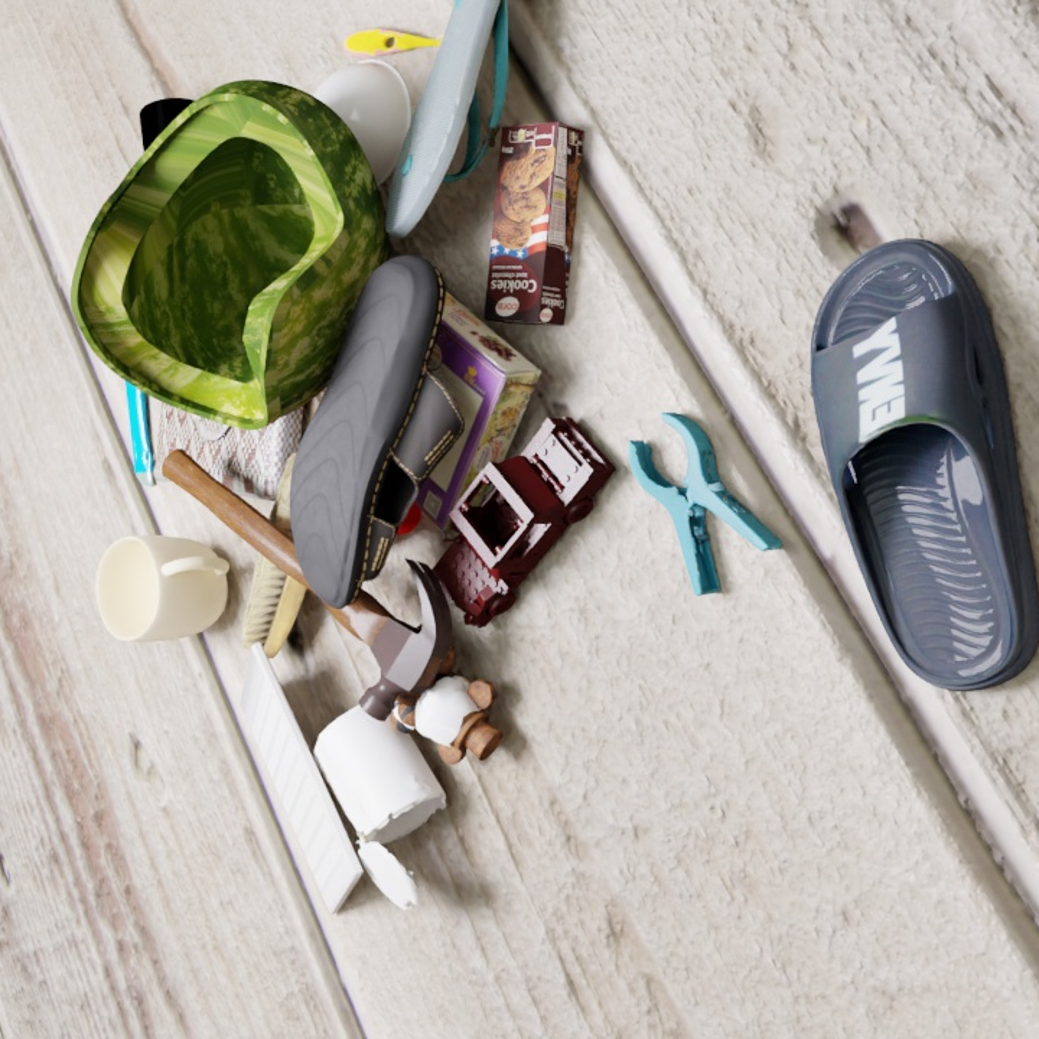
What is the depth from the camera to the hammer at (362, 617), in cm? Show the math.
Edge pixels: (172, 452), (392, 710)
Actual size parallel to the image plane ≈ 27.5 cm
Size in the image = √((392 − 172)² + (710 − 452)²) = 339 px
Focal length ≈ 1320 px
Distance from the camera = focal length × actual size / size in the image = 1320 × 27.5 / 339 = 107.1 cm
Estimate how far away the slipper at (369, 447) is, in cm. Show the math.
Edge pixels: (398, 255), (324, 604)
Actual size parallel to the image plane ≈ 26.4 cm
Size in the image = √((398 − 324)² + (604 − 255)²) = 357 px
Distance from the camera = focal length × actual size / size in the image = 1320 × 26.4 / 357 = 97.6 cm
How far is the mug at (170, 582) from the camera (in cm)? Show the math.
Edge pixels: (94, 588), (228, 588)
Actual size parallel to the image plane ≈ 12.4 cm
Size in the image = 228 − 94 = 134 px
Distance from the camera = focal length × actual size / size in the image = 1320 × 12.4 / 134 = 122.1 cm
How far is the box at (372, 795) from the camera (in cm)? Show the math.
Edge pixels: (336, 718), (417, 901)
Actual size parallel to the image plane ≈ 15.9 cm
Size in the image = √((417 − 336)² + (901 − 718)²) = 200 px
Distance from the camera = focal length × actual size / size in the image = 1320 × 15.9 / 200 = 104.9 cm
